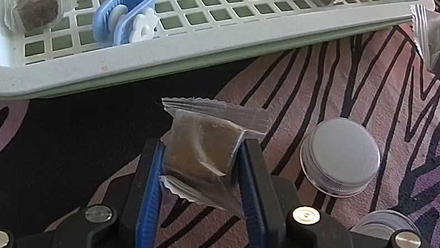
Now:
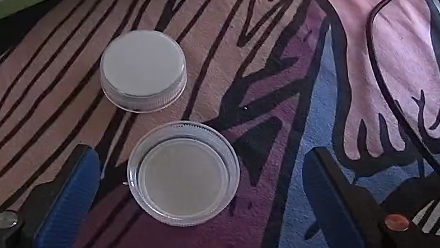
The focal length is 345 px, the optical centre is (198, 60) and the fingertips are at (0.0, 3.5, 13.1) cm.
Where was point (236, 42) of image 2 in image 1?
[404, 137]
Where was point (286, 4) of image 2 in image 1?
[434, 105]
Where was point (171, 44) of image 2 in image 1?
[368, 136]
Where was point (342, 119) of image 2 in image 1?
out of view
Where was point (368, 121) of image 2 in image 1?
out of view
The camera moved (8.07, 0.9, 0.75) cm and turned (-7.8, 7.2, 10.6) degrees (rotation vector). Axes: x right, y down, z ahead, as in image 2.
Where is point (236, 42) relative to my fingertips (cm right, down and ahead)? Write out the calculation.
In image 1: (404, 137)
Lens distortion: too large to triangulate
Depth by eye ≈ 17.9 cm
Right of the camera = (x − centre x) × depth / focal length = (236 − 198) × 17.9 / 345 = 2.0 cm
Down from the camera = (y − centre y) × depth / focal length = (42 − 60) × 17.9 / 345 = -0.9 cm
Offset = (right, down, depth) − fingertips = (2.0, -0.9, 17.9) − (0.0, 3.5, 13.1) = (2.0, -4.4, 4.8) cm
Between the fingers? no
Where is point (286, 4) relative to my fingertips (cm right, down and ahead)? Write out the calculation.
In image 1: (434, 105)
Lens distortion: too large to triangulate
Depth by eye ≈ 20.1 cm
Right of the camera ≈ 5.3 cm
Down from the camera ≈ -3.3 cm
Offset = (right, down, depth) − fingertips = (5.3, -3.3, 20.1) − (0.0, 3.5, 13.1) = (5.3, -6.8, 7.0) cm
Between the fingers? no
